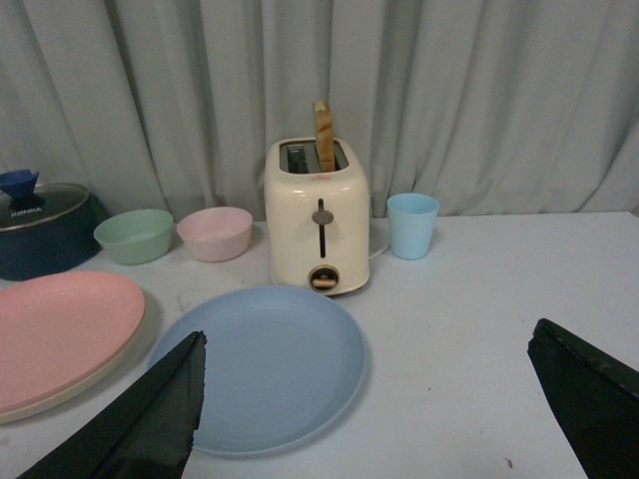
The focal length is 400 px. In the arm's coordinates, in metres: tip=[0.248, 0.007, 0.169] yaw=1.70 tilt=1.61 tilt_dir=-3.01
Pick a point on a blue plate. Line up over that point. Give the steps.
Blue plate: pixel (287, 349)
Where the gripper would land: below the picture
Gap right in the picture: about -0.054 m
Gap up in the picture: about 0.263 m
Picture right, in the arm's axes = (cos(yaw), sin(yaw)) = (cos(1.70), sin(1.70)) = (-0.129, 0.992)
Picture up, in the arm's axes = (-sin(yaw), cos(yaw)) = (-0.992, -0.129)
Move = gap right * picture right + gap up * picture up = -0.054 * (-0.129, 0.992) + 0.263 * (-0.992, -0.129) = (-0.254, -0.087) m
New position = tip + move = (0.248, 0.007) + (-0.254, -0.087) = (-0.006, -0.080) m
Distance to move = sqrt((-0.254)^2 + (-0.087)^2) = 0.268 m
Lined up before moving (within 0.02 m)? 0.268 >= 0.02, so no
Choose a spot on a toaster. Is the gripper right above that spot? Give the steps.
Toaster: pixel (318, 210)
Where the gripper would land: below the picture
Gap right in the picture: about -0.015 m
Gap up in the picture: about 0.349 m
Picture right, in the arm's axes = (cos(yaw), sin(yaw)) = (cos(1.70), sin(1.70)) = (-0.129, 0.992)
Picture up, in the arm's axes = (-sin(yaw), cos(yaw)) = (-0.992, -0.129)
Move = gap right * picture right + gap up * picture up = -0.015 * (-0.129, 0.992) + 0.349 * (-0.992, -0.129) = (-0.344, -0.060) m
New position = tip + move = (0.248, 0.007) + (-0.344, -0.060) = (-0.096, -0.053) m
Distance to move = sqrt((-0.344)^2 + (-0.060)^2) = 0.349 m
Lined up (within 0.02 m)? 0.349 >= 0.02, so no
